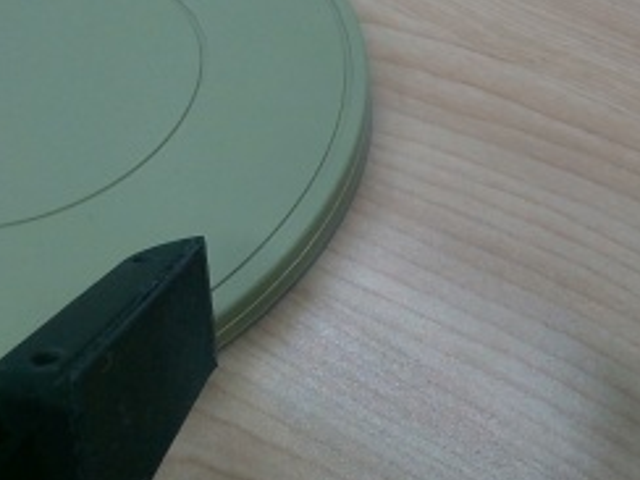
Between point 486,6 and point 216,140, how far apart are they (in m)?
0.095

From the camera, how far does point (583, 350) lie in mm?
115

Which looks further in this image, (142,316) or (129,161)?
(129,161)

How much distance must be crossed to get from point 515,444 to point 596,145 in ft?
0.259

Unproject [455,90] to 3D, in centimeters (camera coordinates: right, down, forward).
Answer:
(3.7, -4.1, 15.2)

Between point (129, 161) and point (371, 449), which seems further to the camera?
point (129, 161)

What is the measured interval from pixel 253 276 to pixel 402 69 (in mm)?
77

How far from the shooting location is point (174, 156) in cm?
13.3

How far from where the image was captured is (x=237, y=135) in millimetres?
134

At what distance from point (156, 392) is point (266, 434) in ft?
0.145

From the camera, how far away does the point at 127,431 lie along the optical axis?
0.071 m

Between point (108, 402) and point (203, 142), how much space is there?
0.077 metres

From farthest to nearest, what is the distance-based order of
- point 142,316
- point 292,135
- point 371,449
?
point 292,135 → point 371,449 → point 142,316

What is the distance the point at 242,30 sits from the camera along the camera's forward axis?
15.0cm

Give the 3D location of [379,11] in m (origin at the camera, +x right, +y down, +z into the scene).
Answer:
(0.018, -0.069, 0.170)

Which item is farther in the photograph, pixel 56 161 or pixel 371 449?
pixel 56 161

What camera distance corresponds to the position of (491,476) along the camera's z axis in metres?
0.106

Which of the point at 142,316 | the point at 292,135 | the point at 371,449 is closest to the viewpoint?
the point at 142,316

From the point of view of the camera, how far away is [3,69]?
150 mm

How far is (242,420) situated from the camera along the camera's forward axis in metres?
0.118

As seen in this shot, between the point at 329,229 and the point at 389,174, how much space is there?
0.078 ft

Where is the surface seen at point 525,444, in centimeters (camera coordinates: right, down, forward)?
(4.0, 4.0, 10.8)

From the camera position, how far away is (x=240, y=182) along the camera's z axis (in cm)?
12.8
